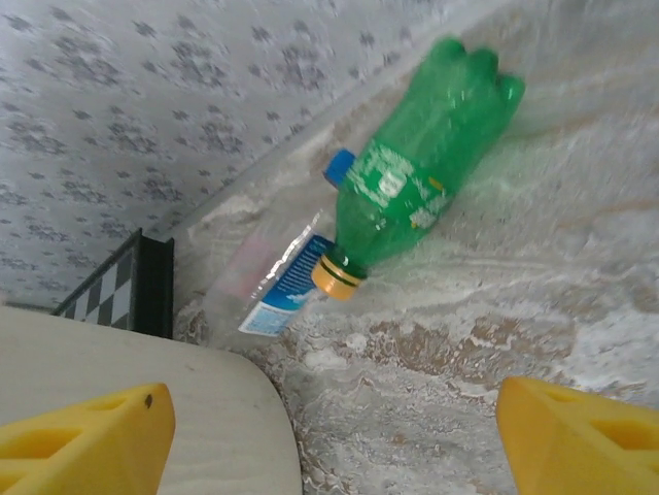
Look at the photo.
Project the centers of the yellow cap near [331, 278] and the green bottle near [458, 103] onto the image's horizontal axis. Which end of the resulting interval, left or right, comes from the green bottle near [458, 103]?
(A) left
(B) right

B

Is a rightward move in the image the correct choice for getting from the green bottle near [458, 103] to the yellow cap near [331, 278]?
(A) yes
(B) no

B

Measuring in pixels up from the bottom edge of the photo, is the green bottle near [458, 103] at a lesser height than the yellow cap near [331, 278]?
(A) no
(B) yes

A

